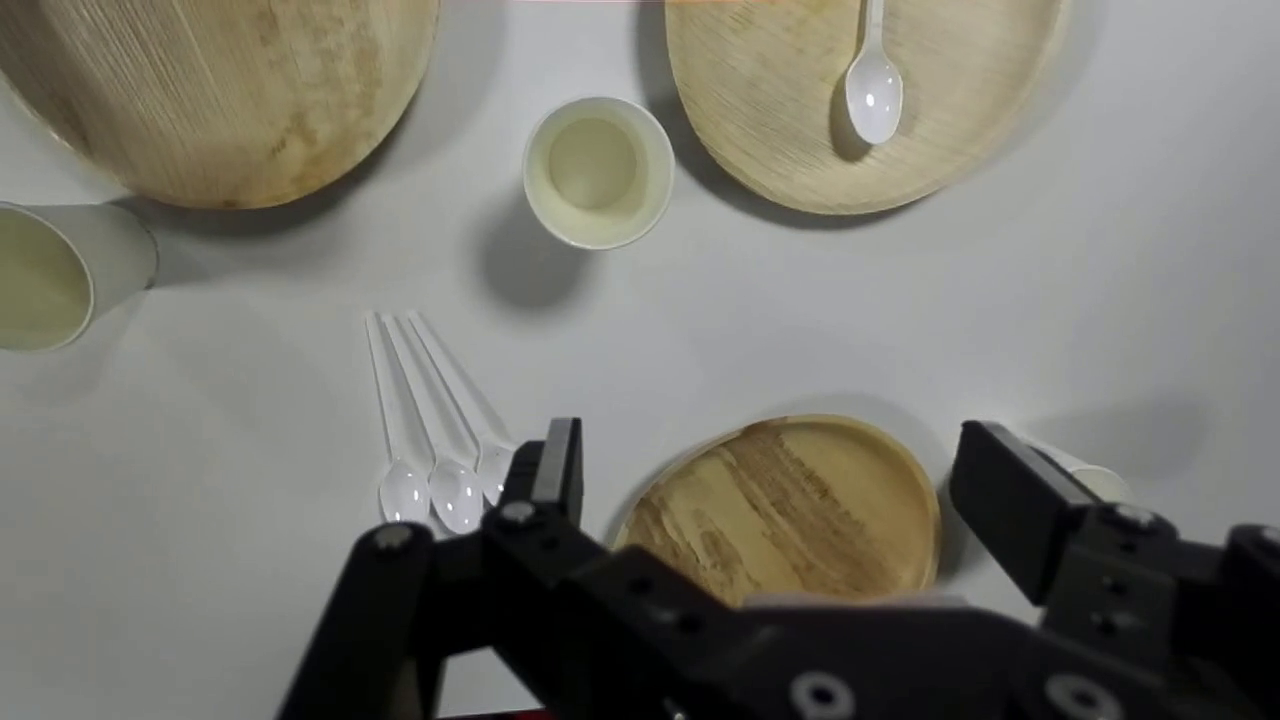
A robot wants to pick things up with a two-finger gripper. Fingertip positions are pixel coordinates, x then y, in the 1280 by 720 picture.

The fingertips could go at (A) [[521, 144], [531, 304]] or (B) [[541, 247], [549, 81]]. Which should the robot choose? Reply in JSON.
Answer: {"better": "B", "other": "finger_hits_object"}

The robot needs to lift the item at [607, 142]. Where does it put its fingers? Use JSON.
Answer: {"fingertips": [[517, 195], [677, 192]]}

